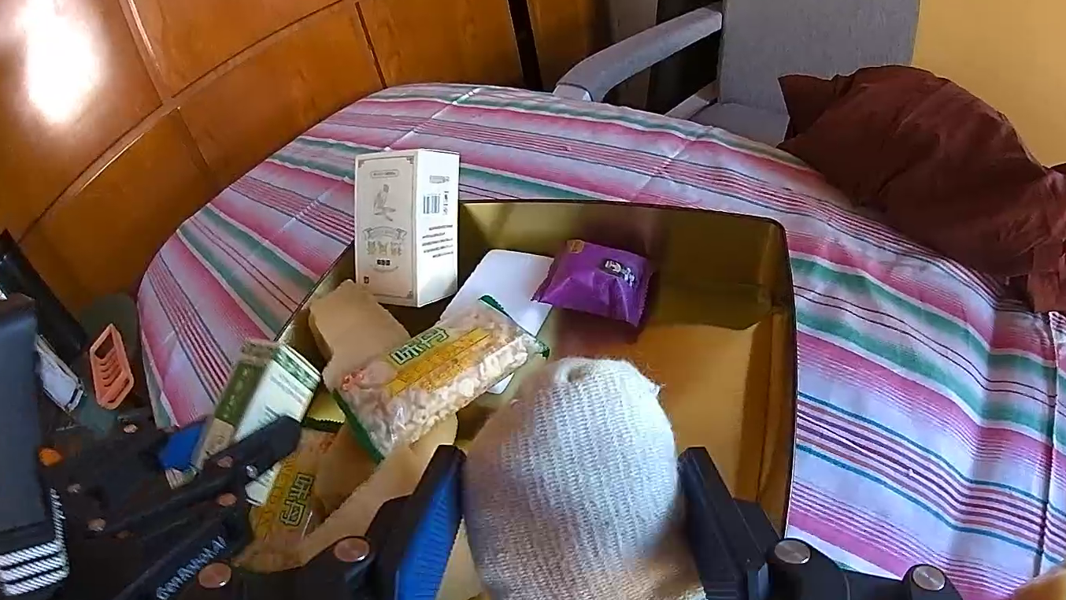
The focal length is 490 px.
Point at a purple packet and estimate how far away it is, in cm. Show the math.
Position in the image: (596, 279)
Edge pixels: (550, 268), (646, 293)
Apparent size = √((646 - 550)² + (293 - 268)²) = 99 px
Actual size ≈ 5.9 cm
Depth = focal length · actual size / apparent size = 490 · 5.9 / 99 = 29.2 cm
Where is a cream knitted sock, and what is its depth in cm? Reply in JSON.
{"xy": [570, 475], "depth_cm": 9.9}
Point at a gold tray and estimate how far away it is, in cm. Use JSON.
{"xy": [719, 333], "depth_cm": 27.6}
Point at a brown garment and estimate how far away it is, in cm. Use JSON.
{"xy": [916, 148], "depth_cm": 26.8}
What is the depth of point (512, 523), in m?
0.098
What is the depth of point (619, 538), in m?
0.094
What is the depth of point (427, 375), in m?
0.230
